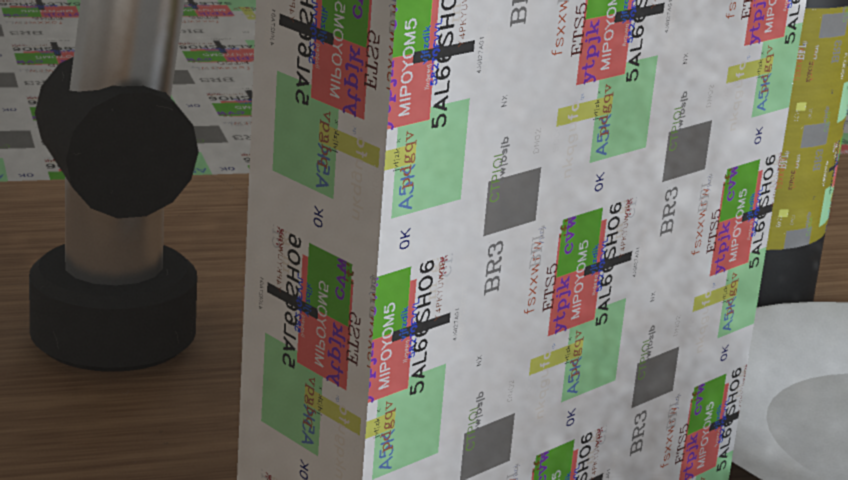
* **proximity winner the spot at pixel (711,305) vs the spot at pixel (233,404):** The spot at pixel (711,305).
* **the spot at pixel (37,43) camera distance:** 154 in.
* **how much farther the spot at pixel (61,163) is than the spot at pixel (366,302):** 8 in.
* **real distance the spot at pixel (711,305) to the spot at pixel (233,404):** 8 in.
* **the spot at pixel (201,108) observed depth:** 141 in.
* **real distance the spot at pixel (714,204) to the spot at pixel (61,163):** 11 in.
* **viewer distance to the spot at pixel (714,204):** 24 in.
